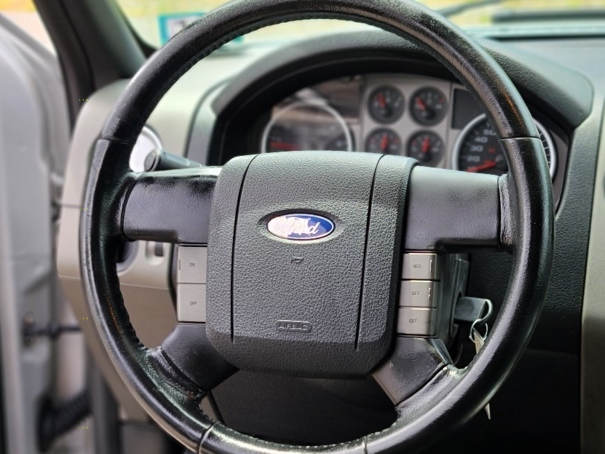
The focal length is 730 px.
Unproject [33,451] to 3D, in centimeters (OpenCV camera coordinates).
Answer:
(-62, 52, 168)

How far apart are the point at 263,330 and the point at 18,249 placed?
3.12 ft

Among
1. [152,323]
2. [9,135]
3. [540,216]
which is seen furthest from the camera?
[9,135]

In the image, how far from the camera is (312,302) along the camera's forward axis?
835mm

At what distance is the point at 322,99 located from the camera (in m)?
1.35

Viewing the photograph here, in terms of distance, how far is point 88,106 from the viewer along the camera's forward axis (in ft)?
4.66

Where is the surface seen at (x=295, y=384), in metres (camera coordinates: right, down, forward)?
(-0.01, 0.23, 1.05)

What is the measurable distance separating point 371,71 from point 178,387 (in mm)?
698

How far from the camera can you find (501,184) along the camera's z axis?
82 cm

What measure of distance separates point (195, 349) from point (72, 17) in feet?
2.62

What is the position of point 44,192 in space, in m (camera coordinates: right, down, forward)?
(-0.59, -0.08, 1.67)

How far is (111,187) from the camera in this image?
0.92m

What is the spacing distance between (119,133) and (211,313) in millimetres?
247

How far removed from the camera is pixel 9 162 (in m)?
1.56

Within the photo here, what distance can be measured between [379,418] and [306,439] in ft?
0.57

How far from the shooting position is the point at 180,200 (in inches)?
36.5

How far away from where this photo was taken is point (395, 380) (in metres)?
0.82

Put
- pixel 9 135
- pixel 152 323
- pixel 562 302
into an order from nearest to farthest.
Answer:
pixel 562 302
pixel 152 323
pixel 9 135

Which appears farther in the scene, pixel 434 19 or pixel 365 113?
pixel 365 113

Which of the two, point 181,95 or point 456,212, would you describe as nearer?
point 456,212

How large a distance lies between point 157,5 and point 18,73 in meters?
0.34

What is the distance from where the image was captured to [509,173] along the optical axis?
782mm

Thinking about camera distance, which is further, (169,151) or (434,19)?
(169,151)
